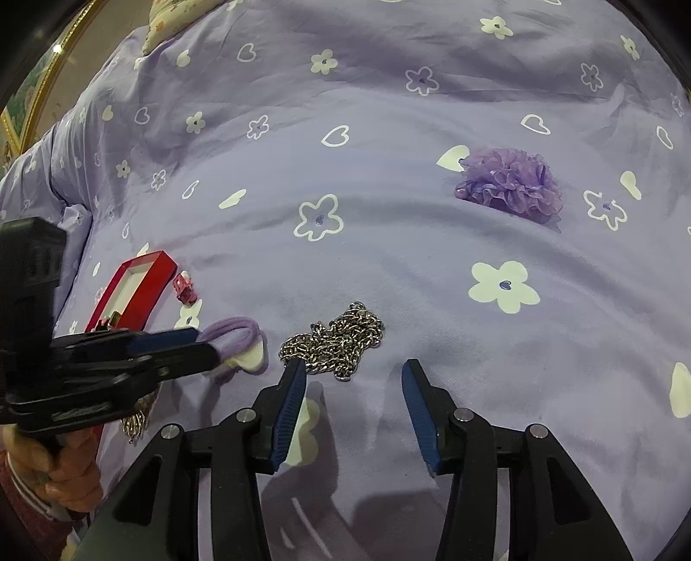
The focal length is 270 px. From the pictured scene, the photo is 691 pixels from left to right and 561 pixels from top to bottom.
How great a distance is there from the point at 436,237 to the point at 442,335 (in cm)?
6.8

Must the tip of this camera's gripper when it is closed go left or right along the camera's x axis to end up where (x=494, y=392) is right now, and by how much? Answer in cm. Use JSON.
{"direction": "right", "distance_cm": 6.4}

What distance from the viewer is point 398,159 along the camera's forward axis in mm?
229

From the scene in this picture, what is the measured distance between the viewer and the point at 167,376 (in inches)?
4.79

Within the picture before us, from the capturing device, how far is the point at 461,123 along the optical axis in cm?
22.5

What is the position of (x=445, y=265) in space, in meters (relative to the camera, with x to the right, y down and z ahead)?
(0.057, -0.019, 0.153)

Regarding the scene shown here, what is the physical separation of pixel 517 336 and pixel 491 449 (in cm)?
7.3

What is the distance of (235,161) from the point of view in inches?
12.63

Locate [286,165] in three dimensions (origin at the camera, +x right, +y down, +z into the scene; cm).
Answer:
(-7.5, -15.2, 27.5)

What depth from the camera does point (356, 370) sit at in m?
0.135

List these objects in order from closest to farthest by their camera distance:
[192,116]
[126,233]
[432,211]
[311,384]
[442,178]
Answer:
[311,384] < [432,211] < [442,178] < [192,116] < [126,233]

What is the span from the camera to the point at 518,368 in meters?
0.105

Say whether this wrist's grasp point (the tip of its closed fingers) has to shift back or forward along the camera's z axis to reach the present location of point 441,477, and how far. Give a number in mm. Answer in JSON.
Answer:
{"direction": "back", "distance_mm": 37}

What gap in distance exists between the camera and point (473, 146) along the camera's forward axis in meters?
0.209

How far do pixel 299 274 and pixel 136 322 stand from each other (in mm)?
203

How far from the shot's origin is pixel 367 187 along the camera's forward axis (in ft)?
0.669

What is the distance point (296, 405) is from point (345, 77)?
1.263 ft

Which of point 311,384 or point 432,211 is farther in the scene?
point 432,211

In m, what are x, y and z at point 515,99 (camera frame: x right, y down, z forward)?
(0.200, -0.240, 0.209)

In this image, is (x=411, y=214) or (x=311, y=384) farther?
(x=411, y=214)

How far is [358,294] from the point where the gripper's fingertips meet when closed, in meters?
0.049

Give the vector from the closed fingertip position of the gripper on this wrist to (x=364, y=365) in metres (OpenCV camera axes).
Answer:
(0.006, -0.001, 0.006)

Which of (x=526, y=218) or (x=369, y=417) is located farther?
(x=526, y=218)

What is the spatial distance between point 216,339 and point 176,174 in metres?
0.410

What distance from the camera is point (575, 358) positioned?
94 millimetres

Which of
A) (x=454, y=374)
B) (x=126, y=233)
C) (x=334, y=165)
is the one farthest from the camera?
(x=126, y=233)

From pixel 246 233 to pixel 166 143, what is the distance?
35.7cm
